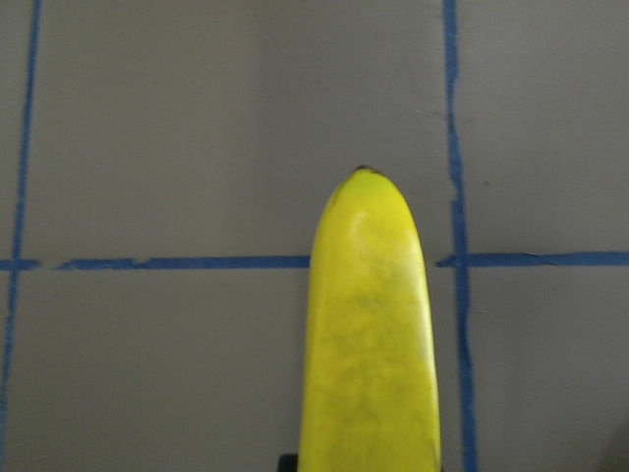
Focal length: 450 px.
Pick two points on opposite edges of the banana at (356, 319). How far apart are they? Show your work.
Physical size ≈ 4.2 cm
Edge pixels: (308, 319), (430, 319)
Size in the image = 430 - 308 = 122 px
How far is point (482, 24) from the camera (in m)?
0.360
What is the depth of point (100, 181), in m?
0.416
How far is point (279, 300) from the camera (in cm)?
36.4
